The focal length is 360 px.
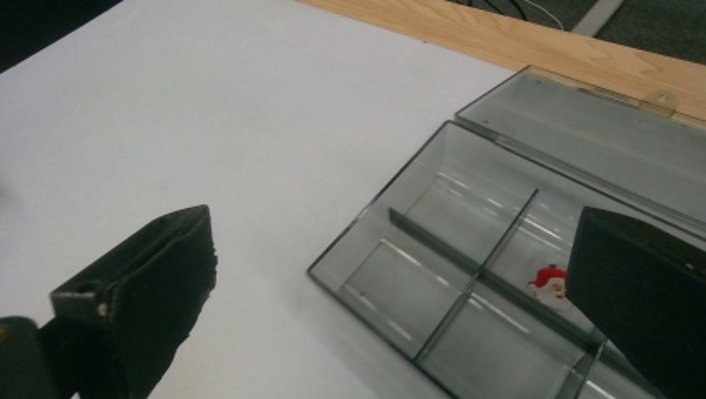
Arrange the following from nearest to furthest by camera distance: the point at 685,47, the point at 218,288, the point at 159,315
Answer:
the point at 159,315, the point at 218,288, the point at 685,47

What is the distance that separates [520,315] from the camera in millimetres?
189

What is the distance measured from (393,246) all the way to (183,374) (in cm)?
14.0

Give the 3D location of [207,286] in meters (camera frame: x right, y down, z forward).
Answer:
(-0.033, 0.020, 0.083)

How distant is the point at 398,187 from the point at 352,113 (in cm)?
11.2

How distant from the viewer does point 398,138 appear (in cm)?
27.2

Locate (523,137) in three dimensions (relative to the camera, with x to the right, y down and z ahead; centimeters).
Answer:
(12.1, -4.4, 25.4)

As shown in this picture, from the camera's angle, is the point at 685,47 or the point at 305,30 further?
the point at 685,47

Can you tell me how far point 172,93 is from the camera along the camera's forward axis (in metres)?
0.344

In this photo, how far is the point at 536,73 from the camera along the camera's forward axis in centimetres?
28.7

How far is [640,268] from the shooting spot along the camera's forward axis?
0.069 metres

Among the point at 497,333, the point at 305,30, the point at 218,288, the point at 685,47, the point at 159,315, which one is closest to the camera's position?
the point at 159,315

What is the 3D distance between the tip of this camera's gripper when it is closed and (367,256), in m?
0.111

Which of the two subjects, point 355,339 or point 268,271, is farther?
point 268,271

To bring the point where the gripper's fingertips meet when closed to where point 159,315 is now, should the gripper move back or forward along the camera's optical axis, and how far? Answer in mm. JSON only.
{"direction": "back", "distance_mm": 47}

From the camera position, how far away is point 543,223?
21.1cm

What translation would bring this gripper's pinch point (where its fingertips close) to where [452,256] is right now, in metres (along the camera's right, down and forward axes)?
(0.049, 0.027, 0.097)

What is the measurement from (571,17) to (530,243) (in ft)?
4.981

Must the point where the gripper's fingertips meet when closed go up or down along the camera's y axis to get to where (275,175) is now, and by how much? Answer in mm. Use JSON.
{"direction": "up", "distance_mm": 24}

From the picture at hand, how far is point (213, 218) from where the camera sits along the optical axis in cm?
25.7

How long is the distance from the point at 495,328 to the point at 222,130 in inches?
9.94

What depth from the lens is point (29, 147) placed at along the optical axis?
33.3 cm

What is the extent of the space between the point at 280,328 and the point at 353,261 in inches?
2.23

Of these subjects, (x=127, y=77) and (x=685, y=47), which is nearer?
(x=127, y=77)

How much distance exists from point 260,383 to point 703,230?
0.225 m

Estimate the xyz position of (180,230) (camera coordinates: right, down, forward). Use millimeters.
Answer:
(-36, 7, 75)

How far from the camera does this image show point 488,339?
0.611 feet
